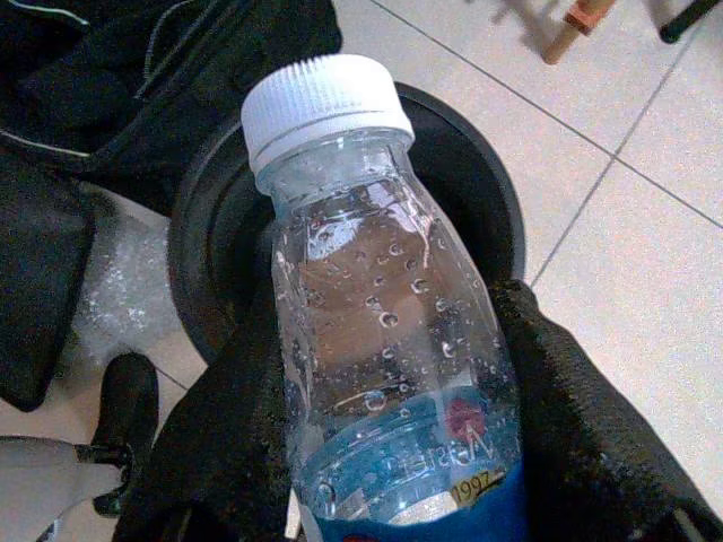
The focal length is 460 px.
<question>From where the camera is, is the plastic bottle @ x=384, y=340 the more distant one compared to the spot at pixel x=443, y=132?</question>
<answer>no</answer>
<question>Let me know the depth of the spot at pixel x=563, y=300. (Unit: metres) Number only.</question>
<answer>0.607</answer>
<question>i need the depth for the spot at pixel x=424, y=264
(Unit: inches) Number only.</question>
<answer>3.0</answer>
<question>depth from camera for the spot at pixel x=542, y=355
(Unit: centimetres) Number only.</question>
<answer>6.7</answer>
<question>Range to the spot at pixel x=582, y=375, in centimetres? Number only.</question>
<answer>6.3</answer>
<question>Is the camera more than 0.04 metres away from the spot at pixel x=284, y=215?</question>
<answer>yes</answer>
